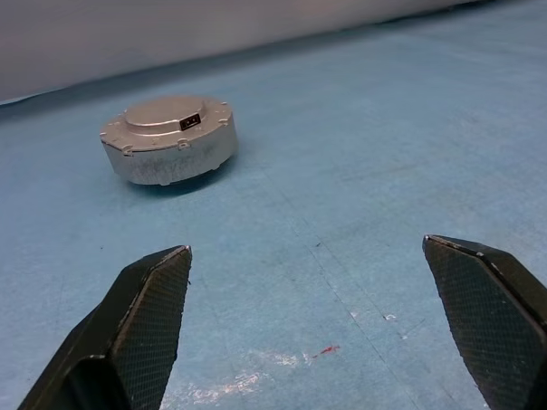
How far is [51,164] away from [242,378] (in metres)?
0.25

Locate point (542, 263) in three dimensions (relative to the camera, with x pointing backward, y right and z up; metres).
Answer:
(-0.162, 0.124, -0.027)

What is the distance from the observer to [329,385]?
0.13 metres

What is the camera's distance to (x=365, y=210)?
0.673 ft

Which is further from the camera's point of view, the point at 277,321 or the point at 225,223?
the point at 225,223

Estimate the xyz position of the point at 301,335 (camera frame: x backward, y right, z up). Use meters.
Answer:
(-0.143, 0.011, -0.053)

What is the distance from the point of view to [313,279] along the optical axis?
16.6 centimetres

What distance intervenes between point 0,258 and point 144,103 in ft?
0.44

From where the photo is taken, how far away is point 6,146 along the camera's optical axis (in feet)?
1.09

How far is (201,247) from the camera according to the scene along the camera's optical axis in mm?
190

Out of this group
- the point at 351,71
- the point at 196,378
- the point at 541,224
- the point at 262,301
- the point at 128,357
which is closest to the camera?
the point at 128,357

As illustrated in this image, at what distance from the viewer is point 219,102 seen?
0.867 feet

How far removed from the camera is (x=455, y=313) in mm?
89

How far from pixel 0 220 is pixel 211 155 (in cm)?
14.5

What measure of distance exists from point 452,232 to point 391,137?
116 mm

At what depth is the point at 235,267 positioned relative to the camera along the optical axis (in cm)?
17.6

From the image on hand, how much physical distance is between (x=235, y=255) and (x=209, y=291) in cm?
2.5

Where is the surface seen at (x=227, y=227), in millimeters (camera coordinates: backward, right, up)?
(-202, -26, -13)

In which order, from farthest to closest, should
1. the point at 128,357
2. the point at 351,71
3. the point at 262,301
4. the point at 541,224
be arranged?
the point at 351,71
the point at 541,224
the point at 262,301
the point at 128,357

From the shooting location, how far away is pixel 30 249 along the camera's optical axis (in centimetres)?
20.8

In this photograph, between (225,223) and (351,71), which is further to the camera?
(351,71)

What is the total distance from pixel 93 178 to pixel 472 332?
0.26 m

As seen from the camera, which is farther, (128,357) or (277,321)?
(277,321)
